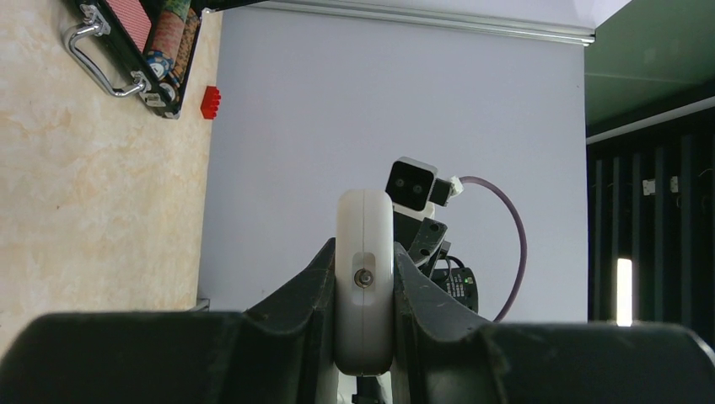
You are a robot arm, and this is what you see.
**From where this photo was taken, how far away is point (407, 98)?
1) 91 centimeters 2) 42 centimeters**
1)

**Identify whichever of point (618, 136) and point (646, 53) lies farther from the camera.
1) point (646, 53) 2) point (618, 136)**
2)

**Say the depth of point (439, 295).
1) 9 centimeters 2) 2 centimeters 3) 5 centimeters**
1)

